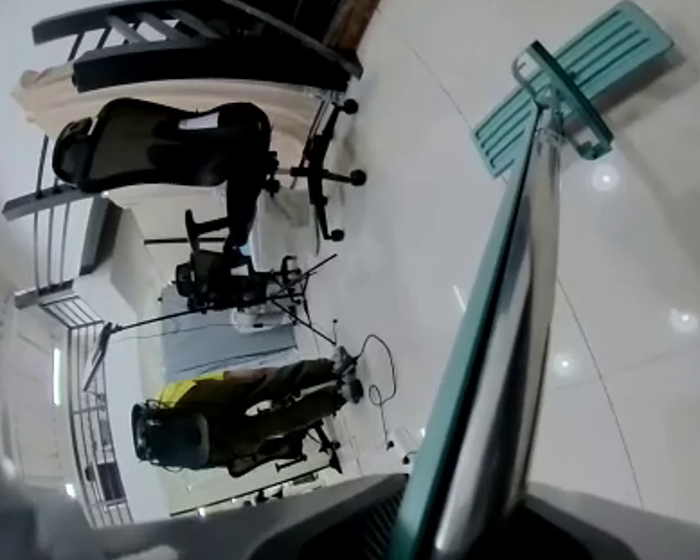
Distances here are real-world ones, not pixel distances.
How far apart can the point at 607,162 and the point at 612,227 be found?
0.10 metres

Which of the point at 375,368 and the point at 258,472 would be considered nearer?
the point at 375,368

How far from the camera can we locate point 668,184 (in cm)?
20.0

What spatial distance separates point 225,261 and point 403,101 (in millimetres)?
2189

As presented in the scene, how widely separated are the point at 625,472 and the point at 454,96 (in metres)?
0.89

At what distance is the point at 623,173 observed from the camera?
0.26 m

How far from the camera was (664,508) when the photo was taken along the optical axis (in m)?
0.12

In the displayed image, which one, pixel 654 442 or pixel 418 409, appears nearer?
pixel 654 442

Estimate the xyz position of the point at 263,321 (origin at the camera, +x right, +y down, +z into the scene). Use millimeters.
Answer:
(-1100, 489, 3539)

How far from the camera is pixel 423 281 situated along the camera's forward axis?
30.05 inches

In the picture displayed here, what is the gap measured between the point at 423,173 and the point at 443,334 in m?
0.45

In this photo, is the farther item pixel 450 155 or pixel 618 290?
pixel 450 155

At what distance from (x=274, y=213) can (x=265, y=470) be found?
2368 mm

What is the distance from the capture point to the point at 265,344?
386.6 cm

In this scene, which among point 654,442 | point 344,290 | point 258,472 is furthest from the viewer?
point 258,472

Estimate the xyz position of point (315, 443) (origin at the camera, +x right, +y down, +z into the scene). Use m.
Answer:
(-0.434, 1.615, 2.518)

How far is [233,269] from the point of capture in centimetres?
265.8

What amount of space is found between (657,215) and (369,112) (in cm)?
111.2

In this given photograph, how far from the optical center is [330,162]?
63.50 inches

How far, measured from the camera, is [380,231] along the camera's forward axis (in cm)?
101.9

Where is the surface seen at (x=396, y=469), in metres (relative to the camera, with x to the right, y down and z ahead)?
(0.169, 0.864, 1.054)

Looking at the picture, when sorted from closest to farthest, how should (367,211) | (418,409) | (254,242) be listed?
1. (418,409)
2. (367,211)
3. (254,242)

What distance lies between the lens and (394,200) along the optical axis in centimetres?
91.0
